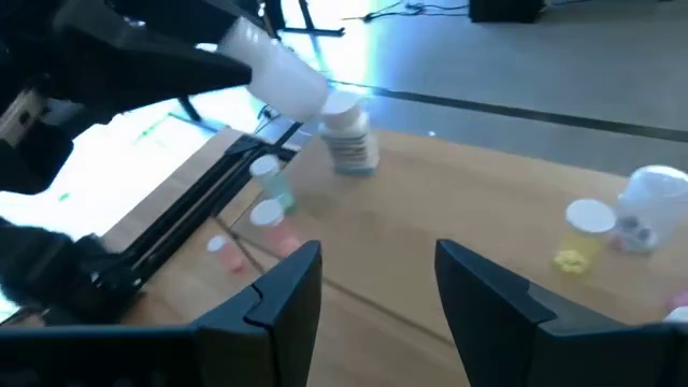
**Question:** Starting at the bottle cap located at (x=591, y=218) in the picture, which horizontal direction leads away from the white bottle located at (x=347, y=135), right or left?
**Answer:** Right.

**Question:** Suppose the white bottle located at (x=347, y=135) and the bottle cap located at (x=591, y=218) swapped spots. In the image, which side of the bottle cap located at (x=591, y=218) would the white bottle located at (x=347, y=135) then be on: left or right?
**Answer:** Right.

**Question:** To get the bottle cap located at (x=591, y=218) sharp after focusing on the white bottle located at (x=347, y=135), would the focus have to move closer in?
**Answer:** Yes.

**Question:** Suppose a haze effect is added that grows stronger toward the bottom of the picture; which of the white bottle located at (x=347, y=135) or the bottle cap located at (x=591, y=218) looks hazier?
**Answer:** The bottle cap.

**Question:** With scissors working down from the picture's top, which of the bottle cap located at (x=591, y=218) or the white bottle located at (x=347, y=135) do they reach first?
**Answer:** The white bottle.

